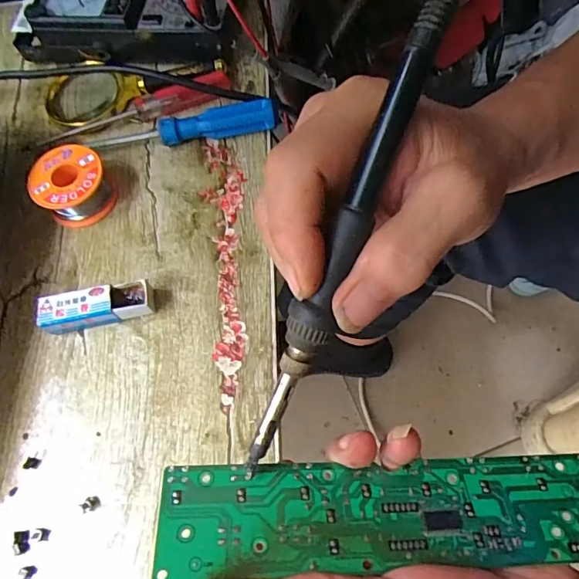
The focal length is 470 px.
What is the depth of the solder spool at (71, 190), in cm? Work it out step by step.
Edges: (26, 189), (115, 189)
True span parallel to the image plane ~ 6.6 cm
Span in pixels = 115 - 26 = 89 px
Distance from the camera = focal length * true span / span in pixels = 470 * 6.6 / 89 = 34.9 cm
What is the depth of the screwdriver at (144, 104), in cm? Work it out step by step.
Edges: (37, 147), (229, 81)
True span parallel to the image plane ~ 16.4 cm
Span in pixels = sqrt((229 - 37)**2 + (147 - 81)**2) = 203 px
Distance from the camera = focal length * true span / span in pixels = 470 * 16.4 / 203 = 38.0 cm
